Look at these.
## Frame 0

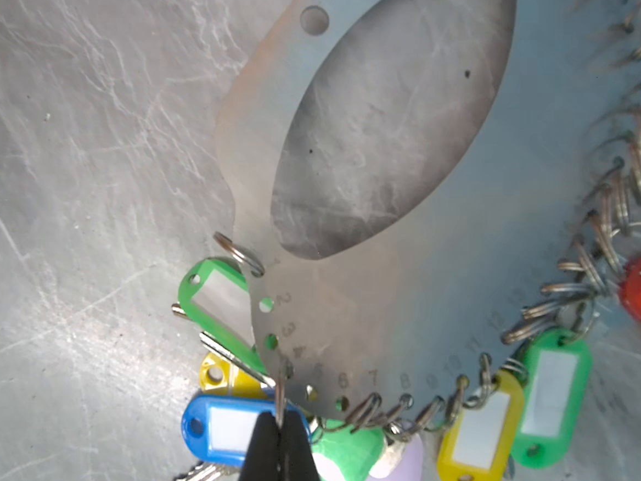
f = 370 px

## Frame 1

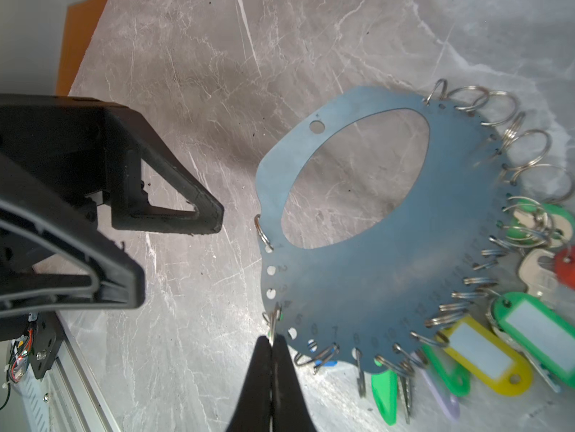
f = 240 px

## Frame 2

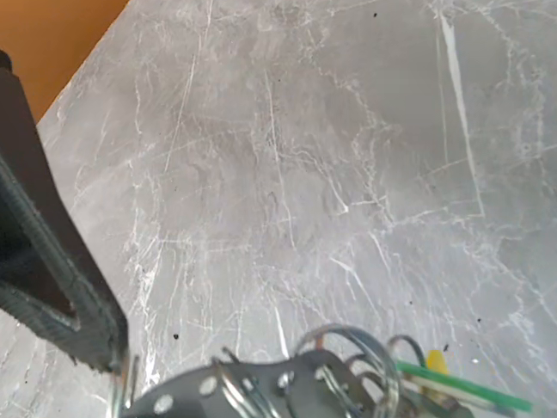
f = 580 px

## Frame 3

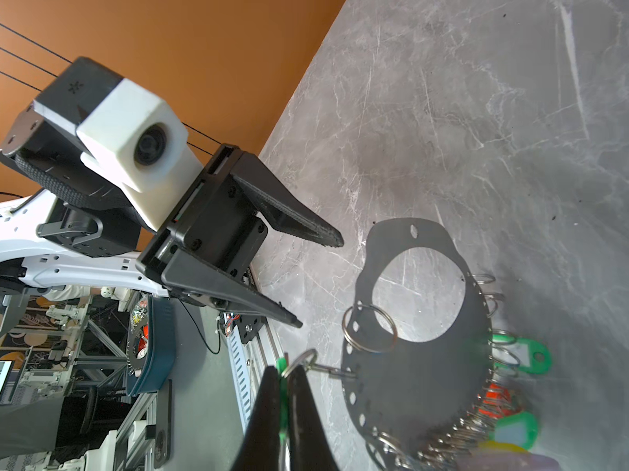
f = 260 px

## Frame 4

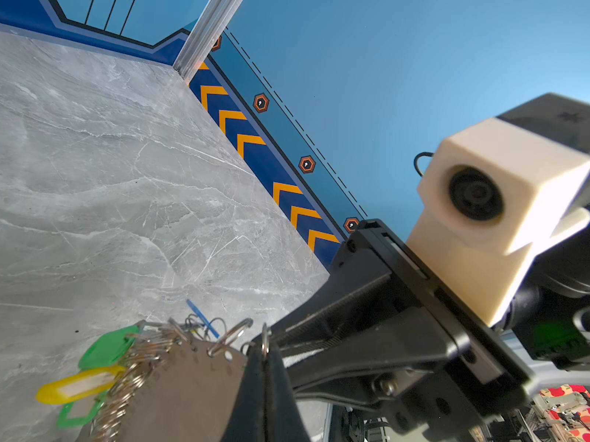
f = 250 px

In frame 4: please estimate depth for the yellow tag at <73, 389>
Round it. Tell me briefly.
I'd say 11 centimetres.

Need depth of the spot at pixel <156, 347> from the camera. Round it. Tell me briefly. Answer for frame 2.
39 centimetres from the camera.

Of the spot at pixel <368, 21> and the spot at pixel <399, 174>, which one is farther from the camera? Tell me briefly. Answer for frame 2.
It would be the spot at pixel <368, 21>.

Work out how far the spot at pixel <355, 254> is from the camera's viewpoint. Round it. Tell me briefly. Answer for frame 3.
The camera is 35 centimetres from the spot at pixel <355, 254>.

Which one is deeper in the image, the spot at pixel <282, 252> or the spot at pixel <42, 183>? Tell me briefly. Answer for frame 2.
The farther one is the spot at pixel <282, 252>.

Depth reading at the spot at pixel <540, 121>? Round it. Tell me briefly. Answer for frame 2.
The depth is 32 centimetres.

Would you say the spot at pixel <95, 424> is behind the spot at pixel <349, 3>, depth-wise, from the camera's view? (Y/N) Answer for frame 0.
Y

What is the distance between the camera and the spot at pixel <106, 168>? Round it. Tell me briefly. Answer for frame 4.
It's about 31 centimetres away.

